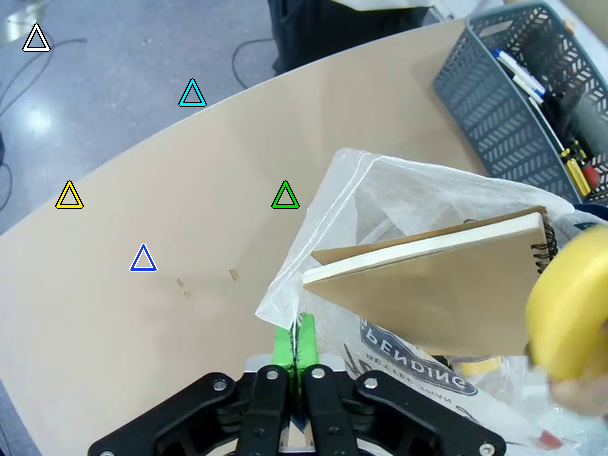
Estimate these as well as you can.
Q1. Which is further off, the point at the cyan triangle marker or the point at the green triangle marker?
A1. point at the cyan triangle marker

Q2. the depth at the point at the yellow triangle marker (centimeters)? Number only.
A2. 35.3

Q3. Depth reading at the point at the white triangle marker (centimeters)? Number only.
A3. 139.5

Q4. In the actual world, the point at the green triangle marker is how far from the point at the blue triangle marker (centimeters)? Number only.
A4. 17.1

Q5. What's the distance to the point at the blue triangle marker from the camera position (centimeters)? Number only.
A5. 35.1

